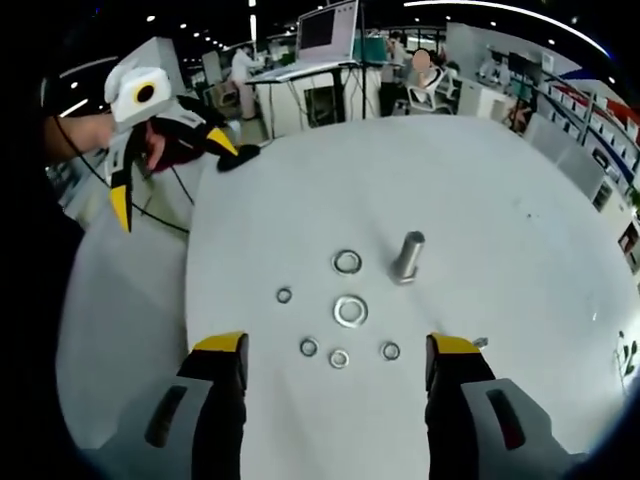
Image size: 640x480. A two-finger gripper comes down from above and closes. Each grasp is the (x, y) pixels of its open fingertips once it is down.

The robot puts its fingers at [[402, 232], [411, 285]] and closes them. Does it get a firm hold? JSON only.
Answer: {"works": true}

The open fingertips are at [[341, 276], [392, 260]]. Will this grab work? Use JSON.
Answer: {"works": false, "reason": "misses"}

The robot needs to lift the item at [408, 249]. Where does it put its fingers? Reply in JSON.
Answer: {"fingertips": [[386, 266], [428, 248]]}

